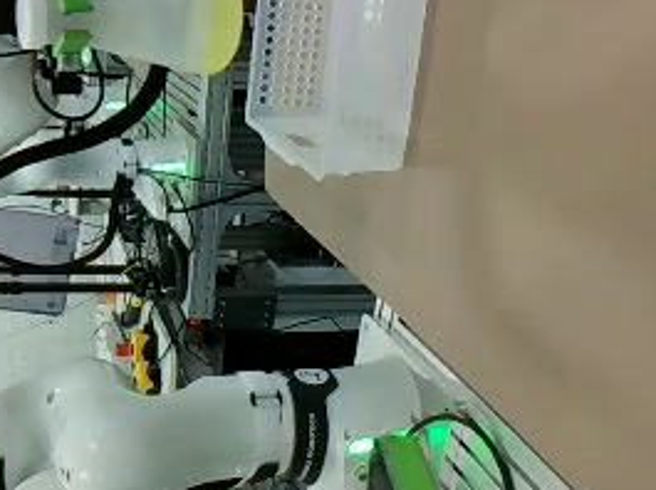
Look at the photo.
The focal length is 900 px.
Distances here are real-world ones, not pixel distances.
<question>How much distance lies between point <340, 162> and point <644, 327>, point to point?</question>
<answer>11.8 inches</answer>
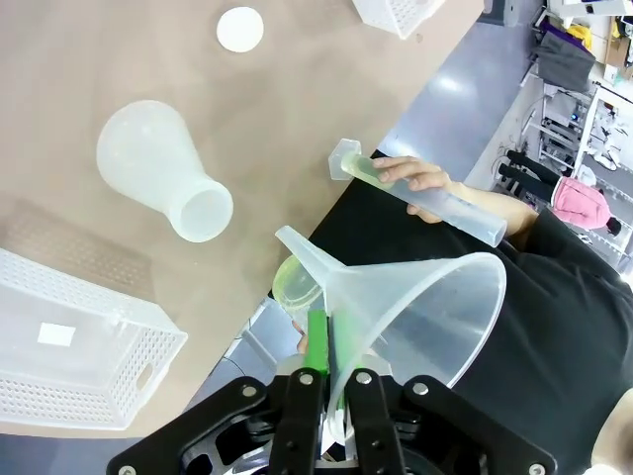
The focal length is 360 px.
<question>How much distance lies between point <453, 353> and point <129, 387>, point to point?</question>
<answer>19.2 inches</answer>
